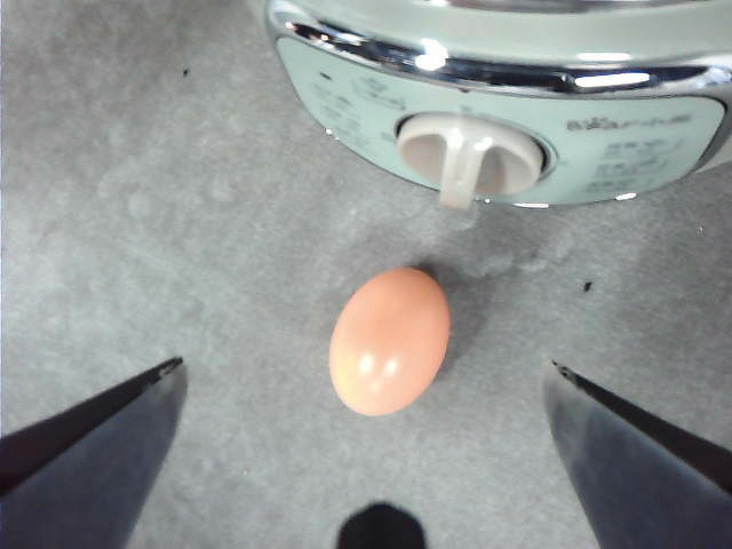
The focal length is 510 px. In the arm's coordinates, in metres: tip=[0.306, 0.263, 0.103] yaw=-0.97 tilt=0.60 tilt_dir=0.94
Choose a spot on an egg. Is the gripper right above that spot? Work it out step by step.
Egg: pixel (390, 337)
Spot straight below the gripper: (405, 372)
Offset right in the picture ≈ -0.005 m
Offset up in the picture ≈ 0.012 m
Picture right, in the arm's axes = (cos(yaw), sin(yaw)) = (cos(-0.97), sin(-0.97)) = (0.565, -0.825)
Picture up, in the arm's axes = (-sin(yaw), cos(yaw)) = (0.825, 0.565)
Move = offset right · picture right + offset up · picture up = -0.005 · (0.565, -0.825) + 0.012 · (0.825, 0.565) = (0.007, 0.011) m
New position = tip + move = (0.306, 0.263) + (0.007, 0.011) = (0.313, 0.274) m
Distance to move = √(0.007² + 0.011²) = 0.013 m
Lined up (within 0.02 m)? 0.013 < 0.02, so yes
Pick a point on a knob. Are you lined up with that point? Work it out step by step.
Knob: pixel (471, 154)
Spot straight below the gripper: (405, 372)
Offset right in the picture ≈ 0.026 m
Offset up in the picture ≈ 0.051 m
Picture right, in the arm's axes = (cos(yaw), sin(yaw)) = (cos(-0.97), sin(-0.97)) = (0.565, -0.825)
Picture up, in the arm's axes = (-sin(yaw), cos(yaw)) = (0.825, 0.565)
Move = offset right · picture right + offset up · picture up = 0.026 · (0.565, -0.825) + 0.051 · (0.825, 0.565) = (0.057, 0.007) m
New position = tip + move = (0.306, 0.263) + (0.057, 0.007) = (0.363, 0.270) m
Distance to move = √(0.057² + 0.007²) = 0.057 m
Lined up (within 0.02 m)? 0.057 ≥ 0.02, so no
